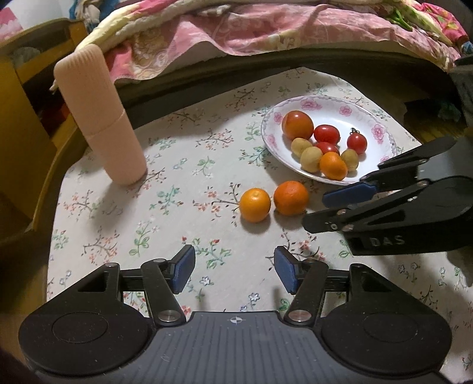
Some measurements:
The photo shows the flowered plate at pixel (340,113), relative to the ribbed pink cylinder, on the right.
Pushing the cloth at pixel (206,152) to the orange at pixel (291,195) moves it, in depth from the camera, closer
If the cloth at pixel (206,152) were picked up and set down at the orange at pixel (291,195), it would have traveled across the image to the right.
toward the ribbed pink cylinder, the camera-relative depth direction for the flowered plate at pixel (340,113): closer
Sliding the ribbed pink cylinder over to the cloth at pixel (206,152) would move it in the image in this vertical direction: down.
Toward the orange at pixel (291,195), the ribbed pink cylinder must move in the image in this vertical direction: down.
